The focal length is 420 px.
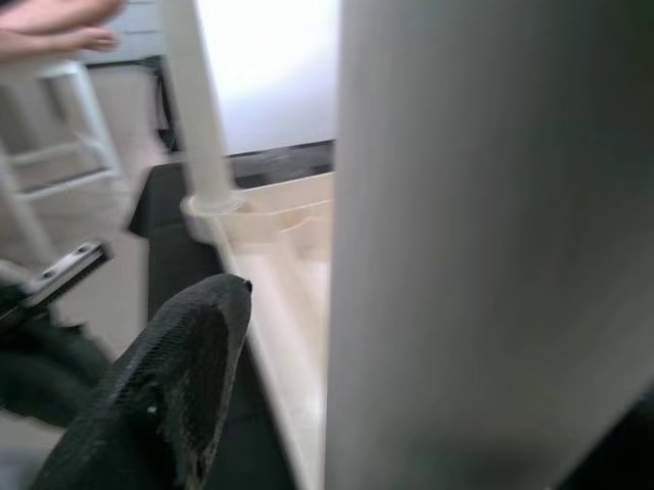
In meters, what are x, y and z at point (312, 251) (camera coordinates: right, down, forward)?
(-0.013, 0.010, 0.366)

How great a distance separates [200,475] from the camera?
0.208 feet

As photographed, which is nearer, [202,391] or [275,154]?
[202,391]

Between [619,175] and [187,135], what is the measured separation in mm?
356

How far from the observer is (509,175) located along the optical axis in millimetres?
64

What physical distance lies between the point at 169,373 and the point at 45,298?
243mm

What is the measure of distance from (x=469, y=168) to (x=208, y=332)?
0.05 meters

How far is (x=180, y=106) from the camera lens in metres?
0.35

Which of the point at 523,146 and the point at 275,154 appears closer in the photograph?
the point at 523,146

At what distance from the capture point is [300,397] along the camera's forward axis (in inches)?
8.93

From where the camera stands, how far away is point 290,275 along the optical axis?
1.106 ft

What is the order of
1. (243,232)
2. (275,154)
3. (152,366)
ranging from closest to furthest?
(152,366) < (243,232) < (275,154)

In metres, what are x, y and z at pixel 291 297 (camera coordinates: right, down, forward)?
(-0.026, 0.042, 0.308)

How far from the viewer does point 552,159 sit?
2.40 inches

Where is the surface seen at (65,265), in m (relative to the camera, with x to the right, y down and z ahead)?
(-0.183, 0.018, 0.292)

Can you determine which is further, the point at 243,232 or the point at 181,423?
the point at 243,232

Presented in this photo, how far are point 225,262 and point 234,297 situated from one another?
26.7 cm

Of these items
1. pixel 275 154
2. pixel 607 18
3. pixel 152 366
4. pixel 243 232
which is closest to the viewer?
pixel 607 18

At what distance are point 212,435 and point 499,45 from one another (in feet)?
0.23

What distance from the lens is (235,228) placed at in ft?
1.18

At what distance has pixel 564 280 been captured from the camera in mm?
78

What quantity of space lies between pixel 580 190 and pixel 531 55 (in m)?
0.03

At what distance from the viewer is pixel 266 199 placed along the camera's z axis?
16.07 inches
